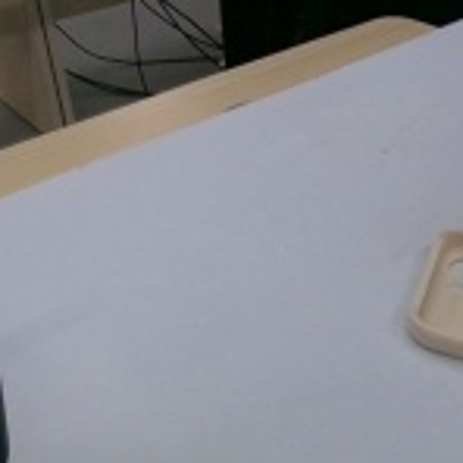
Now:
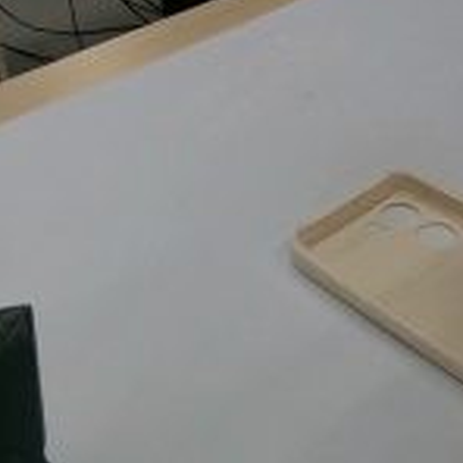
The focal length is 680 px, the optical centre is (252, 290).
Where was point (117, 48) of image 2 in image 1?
[195, 93]
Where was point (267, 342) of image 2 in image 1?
[345, 395]
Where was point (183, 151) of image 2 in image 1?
[262, 200]
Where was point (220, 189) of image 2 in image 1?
[299, 240]
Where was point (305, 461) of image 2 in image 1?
out of view
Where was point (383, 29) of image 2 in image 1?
[455, 90]
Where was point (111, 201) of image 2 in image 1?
[195, 246]
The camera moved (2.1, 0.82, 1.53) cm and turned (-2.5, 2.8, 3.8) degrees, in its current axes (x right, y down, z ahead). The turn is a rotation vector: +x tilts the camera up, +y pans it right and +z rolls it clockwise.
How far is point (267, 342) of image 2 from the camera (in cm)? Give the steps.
In image 1: (345, 395)
Lens distortion: small
Corrected for the turn = (345, 395) rotated by (2.5, -2.8, -3.8) degrees = (317, 359)
Parallax in x = 317 - 267 = 50 px
Pixels from centre = 317 - 252 = 65 px
Depth = (focal length * move right - pixels from centre * move ahead) / parallax = (680 * 2.1 - 65 * 1.53) / 50 = (1428 - 99.45) / 50 = 1328.55 / 50 = 26.6 cm
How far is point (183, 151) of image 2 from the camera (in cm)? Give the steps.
In image 1: (262, 200)
Lens distortion: small
Corrected for the turn = (262, 200) rotated by (2.5, -2.8, -3.8) degrees = (222, 170)
Parallax in x = 222 - 183 = 39 px
Pixels from centre = 222 - 252 = -30 px
Depth = (focal length * move right - pixels from centre * move ahead) / parallax = (680 * 2.1 - (-30) * 1.53) / 39 = (1428 - (-45.9)) / 39 = 1473.9 / 39 = 37.8 cm
